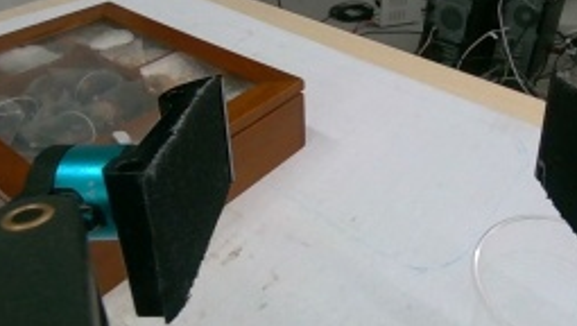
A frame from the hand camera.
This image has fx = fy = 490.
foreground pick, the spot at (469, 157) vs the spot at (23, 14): The spot at (469, 157).
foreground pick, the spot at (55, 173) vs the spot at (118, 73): The spot at (55, 173).
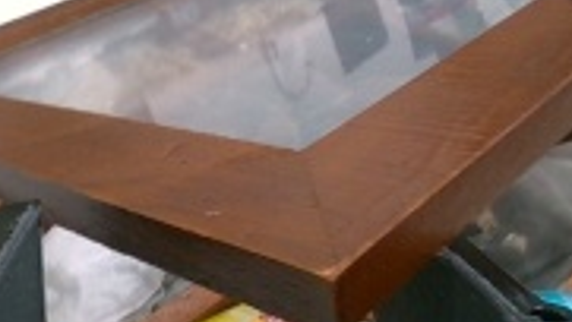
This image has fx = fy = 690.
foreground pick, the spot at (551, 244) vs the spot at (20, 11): The spot at (551, 244).
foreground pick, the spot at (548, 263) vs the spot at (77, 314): The spot at (77, 314).
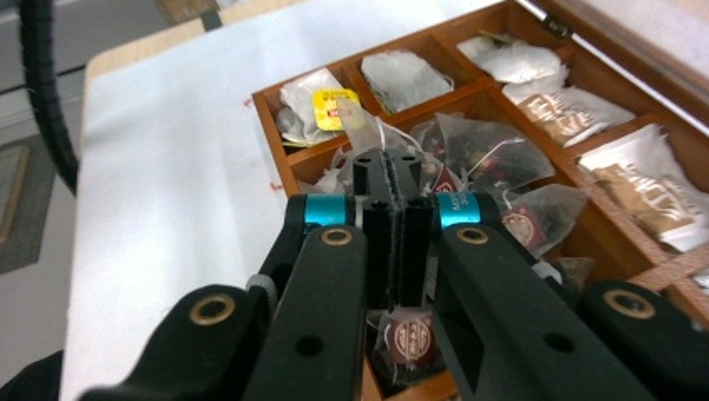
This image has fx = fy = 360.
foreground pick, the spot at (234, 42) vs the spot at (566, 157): The spot at (566, 157).
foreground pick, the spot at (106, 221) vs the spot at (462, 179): The spot at (462, 179).
